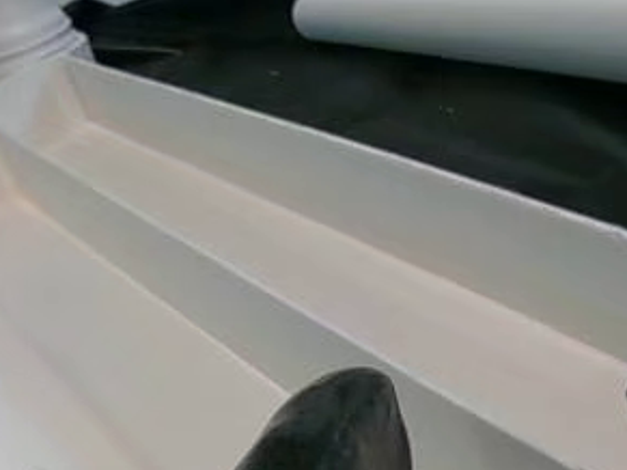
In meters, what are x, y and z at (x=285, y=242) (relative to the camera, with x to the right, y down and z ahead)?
(-0.007, 0.002, 0.243)

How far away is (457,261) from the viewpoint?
0.658ft

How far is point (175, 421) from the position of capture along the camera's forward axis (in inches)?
7.49

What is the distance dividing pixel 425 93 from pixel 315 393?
0.236 meters

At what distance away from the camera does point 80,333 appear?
9.25 inches

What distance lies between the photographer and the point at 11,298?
26.5cm

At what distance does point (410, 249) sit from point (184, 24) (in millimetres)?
277

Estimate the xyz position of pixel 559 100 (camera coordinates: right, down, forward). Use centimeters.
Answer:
(7.8, -4.3, 27.1)

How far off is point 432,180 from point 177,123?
13.6cm

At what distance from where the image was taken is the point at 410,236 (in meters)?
0.214

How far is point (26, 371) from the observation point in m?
0.226

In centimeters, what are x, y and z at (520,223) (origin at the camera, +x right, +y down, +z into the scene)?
(4.3, -0.3, 18.0)

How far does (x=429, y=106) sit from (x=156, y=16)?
8.45 inches

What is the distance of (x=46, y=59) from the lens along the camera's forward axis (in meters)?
0.390

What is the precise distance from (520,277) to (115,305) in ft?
0.370

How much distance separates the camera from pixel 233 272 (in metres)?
0.197

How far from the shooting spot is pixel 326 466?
2.91 inches
